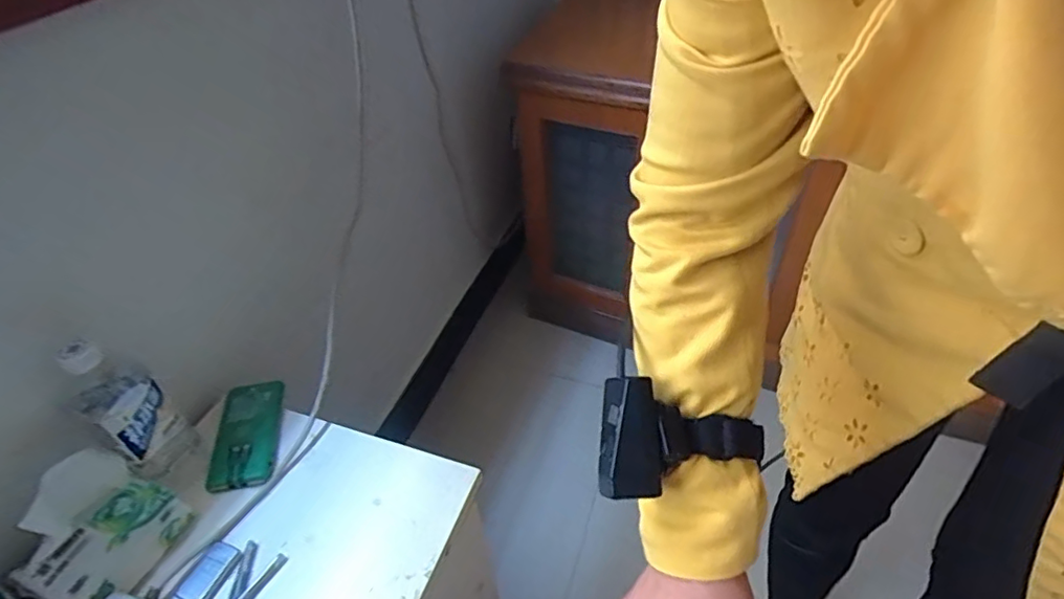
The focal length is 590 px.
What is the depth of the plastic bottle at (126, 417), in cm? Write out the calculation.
Edges: (69, 343), (173, 466)
Actual size: about 15.6 cm
Apparent size = sqrt((173 - 69)^2 + (466 - 343)^2) = 161 px
Depth = focal length * actual size / apparent size = 590 * 15.6 / 161 = 57.2 cm
